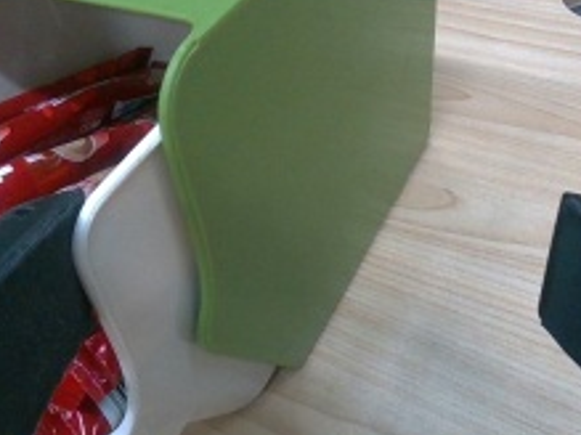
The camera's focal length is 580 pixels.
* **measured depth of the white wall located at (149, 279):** 9.7 centimeters.
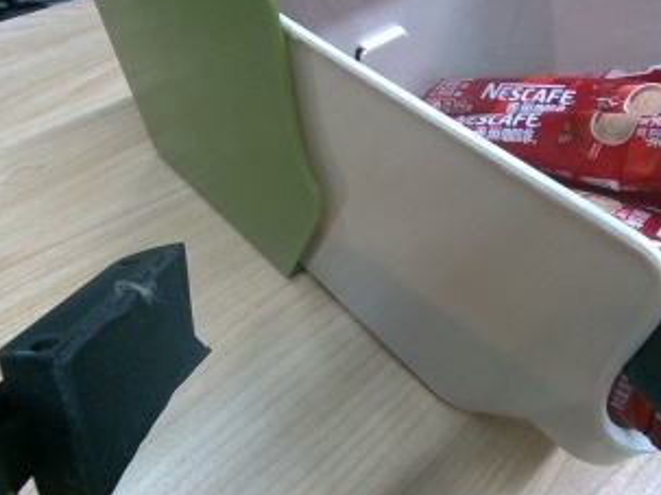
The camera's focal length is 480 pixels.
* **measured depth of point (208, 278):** 21.2 centimeters.
